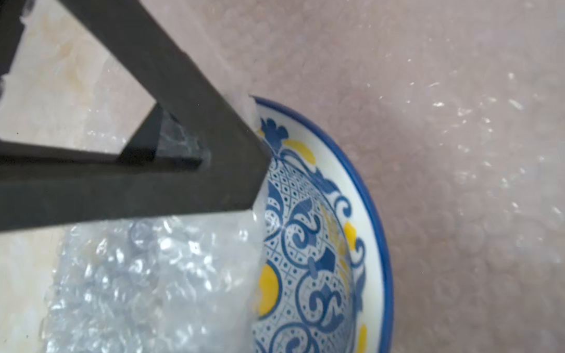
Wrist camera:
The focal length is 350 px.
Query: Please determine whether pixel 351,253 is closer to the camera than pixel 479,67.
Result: Yes
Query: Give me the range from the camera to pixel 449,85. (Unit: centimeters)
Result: 15.1 cm
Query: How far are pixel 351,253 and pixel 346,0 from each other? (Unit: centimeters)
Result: 13.2 cm
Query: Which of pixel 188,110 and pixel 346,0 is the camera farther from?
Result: Pixel 346,0
